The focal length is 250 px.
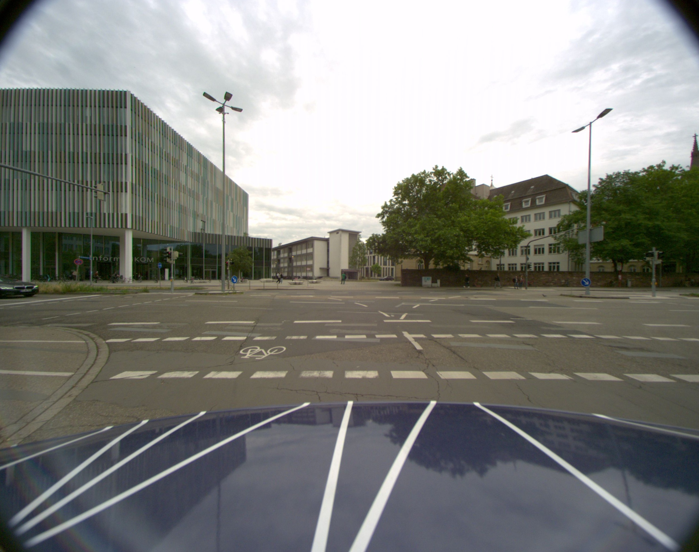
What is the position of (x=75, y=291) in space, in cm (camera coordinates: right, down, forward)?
(-1920, 87, 1713)

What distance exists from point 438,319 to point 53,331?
480 inches

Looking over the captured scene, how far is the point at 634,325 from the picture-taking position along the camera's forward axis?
7.68 metres

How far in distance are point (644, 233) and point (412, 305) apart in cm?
4642

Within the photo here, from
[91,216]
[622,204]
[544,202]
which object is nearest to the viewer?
[91,216]

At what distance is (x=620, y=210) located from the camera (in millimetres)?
33668

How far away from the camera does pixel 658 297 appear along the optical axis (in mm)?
15308

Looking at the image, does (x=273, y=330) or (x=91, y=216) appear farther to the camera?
(x=91, y=216)

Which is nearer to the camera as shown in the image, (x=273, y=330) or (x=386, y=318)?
(x=273, y=330)

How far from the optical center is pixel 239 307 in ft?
39.6

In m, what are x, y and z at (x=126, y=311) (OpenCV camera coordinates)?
(-10.00, 1.47, 10.91)

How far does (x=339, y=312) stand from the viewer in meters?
10.4

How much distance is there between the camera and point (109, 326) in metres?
8.08

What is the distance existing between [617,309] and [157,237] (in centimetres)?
5903

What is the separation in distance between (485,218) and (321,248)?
44.0m

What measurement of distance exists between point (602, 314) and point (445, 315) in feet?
20.9

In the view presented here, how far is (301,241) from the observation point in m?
71.2

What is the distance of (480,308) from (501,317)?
2500 millimetres

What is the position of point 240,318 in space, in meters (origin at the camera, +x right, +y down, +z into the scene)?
(-4.15, 1.48, 9.24)

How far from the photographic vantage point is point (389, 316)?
9.22 metres

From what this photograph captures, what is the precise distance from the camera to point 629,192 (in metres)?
33.5

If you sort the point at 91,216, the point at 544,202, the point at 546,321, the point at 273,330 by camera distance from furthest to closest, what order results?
the point at 544,202 → the point at 91,216 → the point at 546,321 → the point at 273,330

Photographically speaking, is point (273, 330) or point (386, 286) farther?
point (386, 286)
